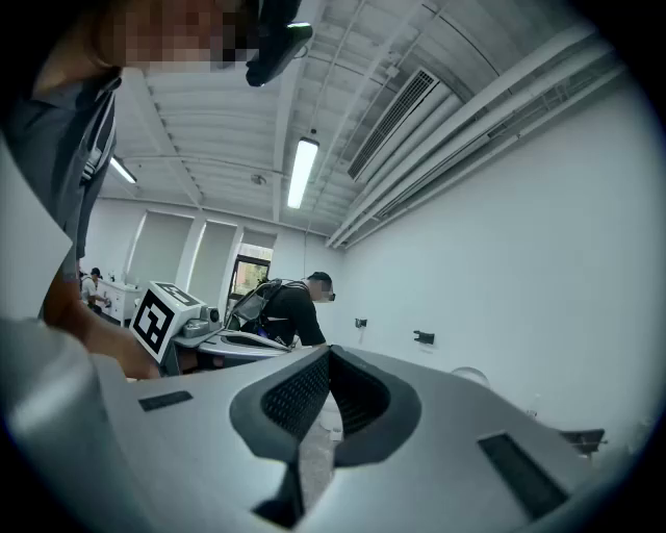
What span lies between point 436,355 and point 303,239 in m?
3.005

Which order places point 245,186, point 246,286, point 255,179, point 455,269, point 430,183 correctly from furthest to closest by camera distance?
point 246,286, point 245,186, point 255,179, point 430,183, point 455,269

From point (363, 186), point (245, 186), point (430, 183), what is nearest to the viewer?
point (430, 183)

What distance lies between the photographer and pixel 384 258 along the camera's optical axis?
2.092m

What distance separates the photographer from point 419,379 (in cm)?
5.8

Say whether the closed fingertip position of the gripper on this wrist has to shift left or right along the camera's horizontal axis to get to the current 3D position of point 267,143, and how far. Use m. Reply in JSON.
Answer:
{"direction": "left", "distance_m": 0.716}

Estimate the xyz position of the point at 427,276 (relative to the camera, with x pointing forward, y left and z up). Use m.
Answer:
(1.364, -0.898, -0.067)

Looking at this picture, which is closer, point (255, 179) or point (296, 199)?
point (255, 179)

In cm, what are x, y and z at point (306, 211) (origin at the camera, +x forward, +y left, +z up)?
(277.2, 47.7, 105.5)

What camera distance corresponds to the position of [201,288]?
2.558 m

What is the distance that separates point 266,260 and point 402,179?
2771 millimetres

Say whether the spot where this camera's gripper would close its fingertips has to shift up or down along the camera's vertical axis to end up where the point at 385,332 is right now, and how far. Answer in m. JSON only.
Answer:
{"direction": "down", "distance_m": 0.703}

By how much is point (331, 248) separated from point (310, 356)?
3410 mm

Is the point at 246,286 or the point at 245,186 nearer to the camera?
the point at 245,186

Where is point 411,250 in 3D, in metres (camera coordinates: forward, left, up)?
(1.620, -0.869, 0.209)

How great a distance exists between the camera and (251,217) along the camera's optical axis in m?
2.803

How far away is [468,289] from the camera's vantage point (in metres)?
0.950

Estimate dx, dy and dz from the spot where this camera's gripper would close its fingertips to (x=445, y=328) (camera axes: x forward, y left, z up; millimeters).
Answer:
(957, -918, -422)

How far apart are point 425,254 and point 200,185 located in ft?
11.942

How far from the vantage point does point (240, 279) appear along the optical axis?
2.936 meters

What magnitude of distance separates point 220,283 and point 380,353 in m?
3.020

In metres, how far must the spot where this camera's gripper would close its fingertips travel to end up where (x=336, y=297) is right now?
3.187

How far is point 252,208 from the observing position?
2780 millimetres

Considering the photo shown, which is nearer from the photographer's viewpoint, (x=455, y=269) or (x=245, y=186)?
(x=455, y=269)

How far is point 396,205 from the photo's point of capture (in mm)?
1830

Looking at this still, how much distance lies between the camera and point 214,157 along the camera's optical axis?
5.120ft

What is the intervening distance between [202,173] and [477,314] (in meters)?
3.742
